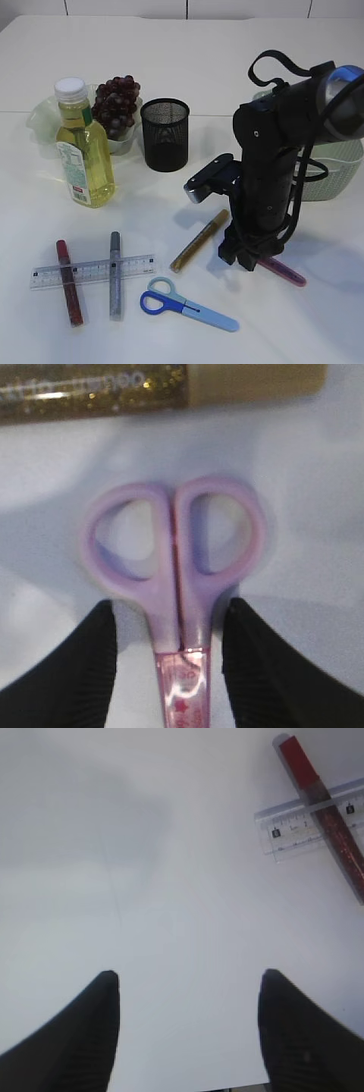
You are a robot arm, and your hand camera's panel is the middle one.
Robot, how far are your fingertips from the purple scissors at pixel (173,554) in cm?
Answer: 2.2
